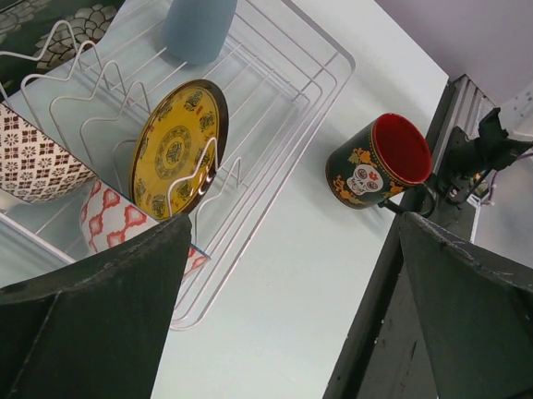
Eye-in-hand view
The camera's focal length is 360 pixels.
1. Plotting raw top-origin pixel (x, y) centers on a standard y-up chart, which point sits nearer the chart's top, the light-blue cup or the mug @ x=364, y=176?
The mug
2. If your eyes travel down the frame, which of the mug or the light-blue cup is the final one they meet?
The mug
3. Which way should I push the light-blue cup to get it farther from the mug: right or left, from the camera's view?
Left
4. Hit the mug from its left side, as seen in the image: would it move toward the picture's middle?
No
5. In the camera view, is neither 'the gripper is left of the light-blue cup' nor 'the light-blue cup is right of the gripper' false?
No
